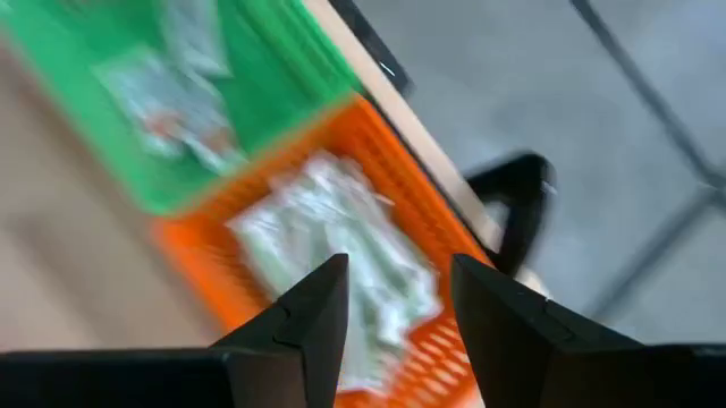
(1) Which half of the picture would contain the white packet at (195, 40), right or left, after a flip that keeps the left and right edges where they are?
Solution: left
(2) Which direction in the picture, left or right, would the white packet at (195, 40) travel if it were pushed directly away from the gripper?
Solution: left
